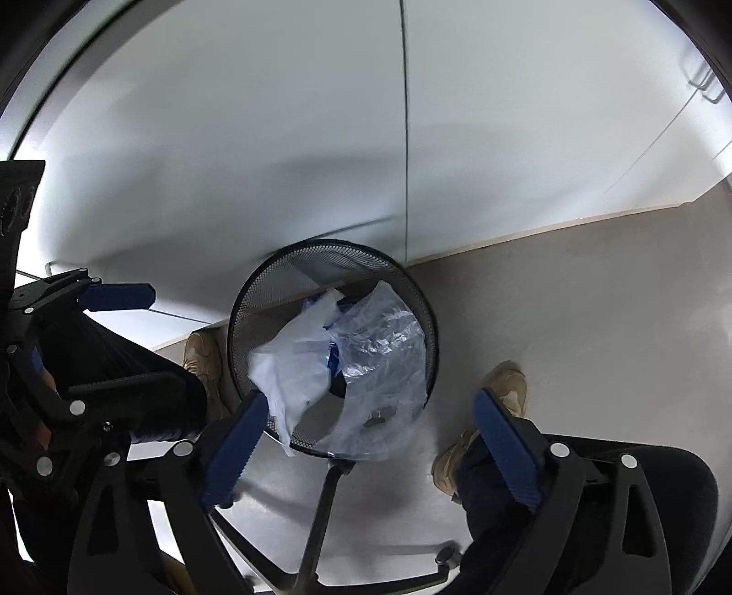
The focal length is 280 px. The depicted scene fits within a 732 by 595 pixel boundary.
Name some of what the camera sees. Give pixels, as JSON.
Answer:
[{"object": "round black mesh bin", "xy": [330, 247]}]

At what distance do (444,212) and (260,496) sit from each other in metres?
0.762

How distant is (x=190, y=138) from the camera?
14.4 centimetres

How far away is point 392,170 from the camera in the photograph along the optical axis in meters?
0.279

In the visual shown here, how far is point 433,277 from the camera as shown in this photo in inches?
23.12

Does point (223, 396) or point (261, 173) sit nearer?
point (261, 173)

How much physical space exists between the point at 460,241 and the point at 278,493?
2.375 feet

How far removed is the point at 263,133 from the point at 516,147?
0.935 feet

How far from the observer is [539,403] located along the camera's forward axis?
53.6 cm

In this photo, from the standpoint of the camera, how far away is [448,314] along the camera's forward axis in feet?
1.892

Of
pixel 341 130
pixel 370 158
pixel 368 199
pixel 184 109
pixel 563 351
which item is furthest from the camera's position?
pixel 563 351

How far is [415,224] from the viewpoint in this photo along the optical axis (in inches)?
16.27

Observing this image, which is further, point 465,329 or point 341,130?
point 465,329

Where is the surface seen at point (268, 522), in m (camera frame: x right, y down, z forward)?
(-0.268, 0.556, 0.574)

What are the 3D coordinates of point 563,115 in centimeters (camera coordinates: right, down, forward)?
(22.4, -23.0, 20.1)

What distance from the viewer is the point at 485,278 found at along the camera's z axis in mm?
577

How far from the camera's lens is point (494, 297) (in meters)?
0.571

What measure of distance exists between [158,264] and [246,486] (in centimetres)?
59.7
